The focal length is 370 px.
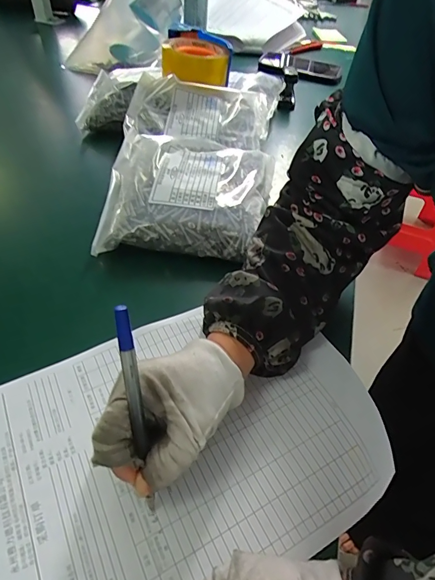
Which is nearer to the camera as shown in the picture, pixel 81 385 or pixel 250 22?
pixel 81 385

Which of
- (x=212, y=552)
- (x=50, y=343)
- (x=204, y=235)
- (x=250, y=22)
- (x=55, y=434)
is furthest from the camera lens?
(x=250, y=22)

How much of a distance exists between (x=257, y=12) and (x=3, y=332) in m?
0.91

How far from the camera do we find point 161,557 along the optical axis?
22.7 cm

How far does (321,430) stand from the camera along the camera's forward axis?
0.924 feet

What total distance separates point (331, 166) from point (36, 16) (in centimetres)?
95.3

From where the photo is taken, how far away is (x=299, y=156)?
307mm

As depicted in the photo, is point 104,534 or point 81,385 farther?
point 81,385

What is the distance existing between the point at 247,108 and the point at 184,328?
365mm

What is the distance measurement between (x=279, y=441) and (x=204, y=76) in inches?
20.21

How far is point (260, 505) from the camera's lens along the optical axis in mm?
247

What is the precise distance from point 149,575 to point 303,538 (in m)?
0.10

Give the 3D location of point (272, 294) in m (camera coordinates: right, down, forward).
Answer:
(0.040, 0.003, 0.272)

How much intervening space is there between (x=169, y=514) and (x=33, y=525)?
8.5 centimetres

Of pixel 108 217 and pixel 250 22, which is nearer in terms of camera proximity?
pixel 108 217

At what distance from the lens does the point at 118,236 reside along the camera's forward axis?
15.03 inches

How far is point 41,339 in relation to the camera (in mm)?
594

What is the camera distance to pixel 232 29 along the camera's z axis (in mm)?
859

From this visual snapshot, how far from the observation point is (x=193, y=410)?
0.23 m

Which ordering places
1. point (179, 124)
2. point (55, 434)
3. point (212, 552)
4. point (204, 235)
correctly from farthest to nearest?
point (179, 124), point (204, 235), point (55, 434), point (212, 552)

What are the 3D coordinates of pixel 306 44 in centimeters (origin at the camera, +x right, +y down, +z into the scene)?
(21.5, -59.0, 89.6)

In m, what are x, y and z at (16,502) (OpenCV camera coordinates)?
(-0.131, 0.139, 0.243)

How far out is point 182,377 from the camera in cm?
23.4
